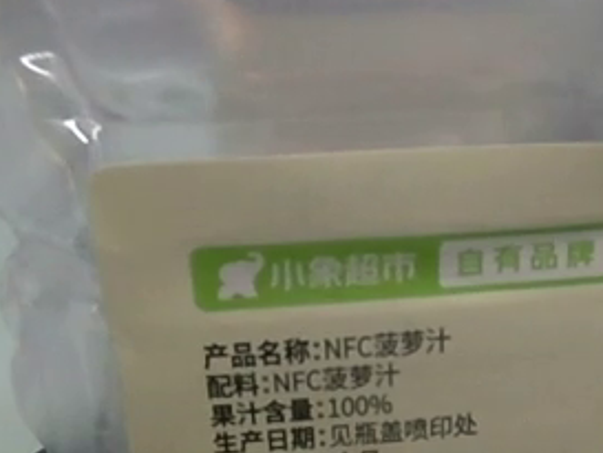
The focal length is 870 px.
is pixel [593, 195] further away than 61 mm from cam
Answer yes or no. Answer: Yes
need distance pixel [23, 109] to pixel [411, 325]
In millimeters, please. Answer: 43
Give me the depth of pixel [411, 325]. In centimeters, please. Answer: 8.2
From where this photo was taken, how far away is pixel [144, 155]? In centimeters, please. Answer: 8.1
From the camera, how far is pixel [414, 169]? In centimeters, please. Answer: 7.8
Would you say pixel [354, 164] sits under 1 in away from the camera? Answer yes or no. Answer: No
